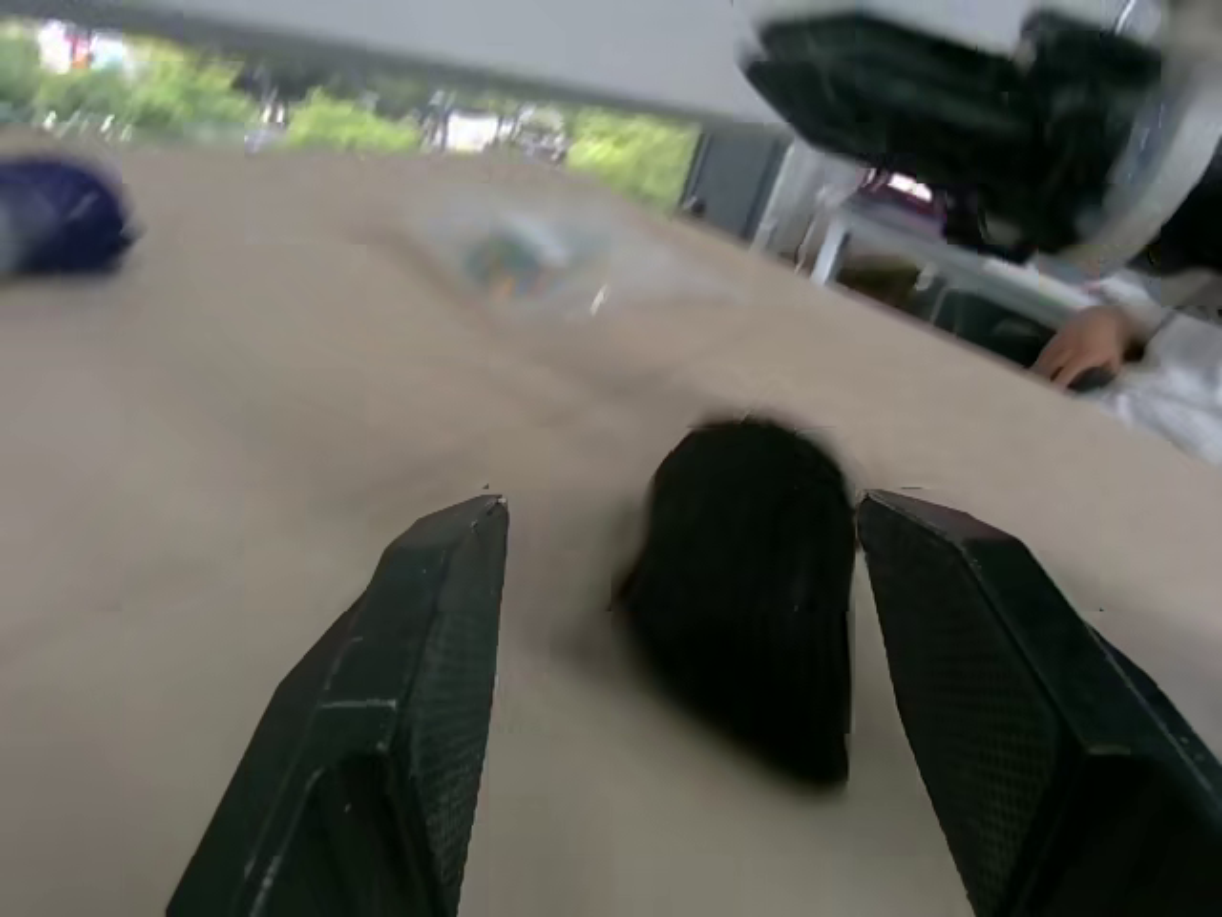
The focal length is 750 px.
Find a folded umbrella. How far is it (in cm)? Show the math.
Position in the image: (56, 213)
Edges: (66, 157), (66, 274)
Apparent span = 274 - 157 = 117 px
Real span: about 4.8 cm
Distance from the camera = focal length * real span / apparent span = 750 * 4.8 / 117 = 30.8 cm
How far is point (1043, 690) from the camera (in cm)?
6.1
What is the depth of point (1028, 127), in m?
0.176
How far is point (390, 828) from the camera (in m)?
0.060
